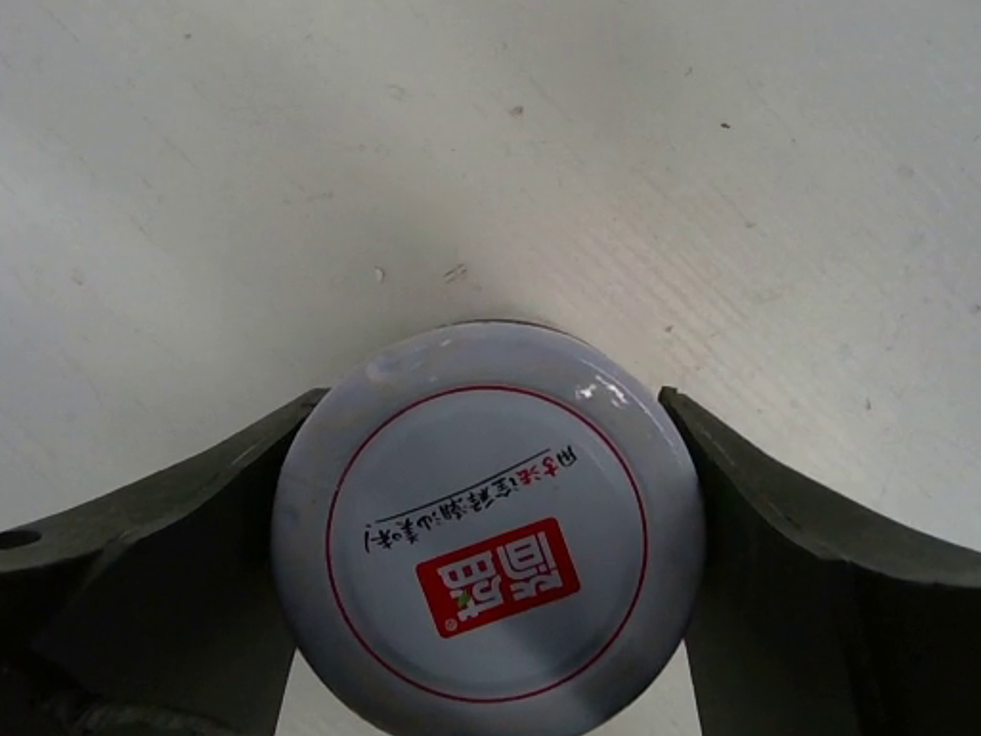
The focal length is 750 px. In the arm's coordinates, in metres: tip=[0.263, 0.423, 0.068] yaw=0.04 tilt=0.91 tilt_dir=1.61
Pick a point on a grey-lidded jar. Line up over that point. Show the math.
Grey-lidded jar: at (490, 562)
Going straight down, the gripper lands at: (496, 412)
Offset right in the image ≈ 0.001 m
Offset up in the image ≈ -0.016 m
Image right, in the arm's axes = (cos(yaw), sin(yaw)) = (cos(0.04), sin(0.04)) = (0.999, 0.040)
Image up, in the arm's axes = (-sin(yaw), cos(yaw)) = (-0.040, 0.999)
Move = offset right * image right + offset up * image up = 0.001 * (0.999, 0.040) + (-0.016) * (-0.040, 0.999) = (0.002, -0.016) m
New position = tip + move = (0.263, 0.423) + (0.002, -0.016) = (0.265, 0.407) m
Distance to move = sqrt(0.002^2 + (-0.016)^2) = 0.016 m
Lined up already (within 0.02 m)? 0.016 < 0.02, so yes
